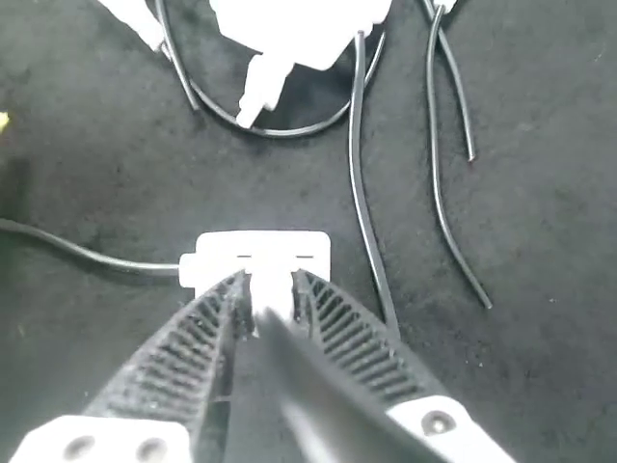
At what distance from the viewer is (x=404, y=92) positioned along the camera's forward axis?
0.608 ft

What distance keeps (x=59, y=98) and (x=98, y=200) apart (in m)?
0.047

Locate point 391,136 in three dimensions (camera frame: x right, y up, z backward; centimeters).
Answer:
(3.7, 3.7, -18.3)

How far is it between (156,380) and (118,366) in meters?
0.096

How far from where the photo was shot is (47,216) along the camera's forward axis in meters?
0.177

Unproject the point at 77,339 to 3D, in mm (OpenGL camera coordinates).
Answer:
(-88, -44, -171)

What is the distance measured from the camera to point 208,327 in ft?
0.336

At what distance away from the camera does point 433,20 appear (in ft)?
0.606

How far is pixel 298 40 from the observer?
158 millimetres

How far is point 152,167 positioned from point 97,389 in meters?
0.089

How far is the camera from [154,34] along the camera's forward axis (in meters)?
0.177

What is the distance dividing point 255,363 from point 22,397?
3.55 inches

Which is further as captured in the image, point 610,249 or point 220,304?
point 610,249

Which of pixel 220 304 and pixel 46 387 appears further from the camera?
pixel 46 387

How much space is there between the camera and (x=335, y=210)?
0.179 metres

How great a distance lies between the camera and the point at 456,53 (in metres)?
0.188
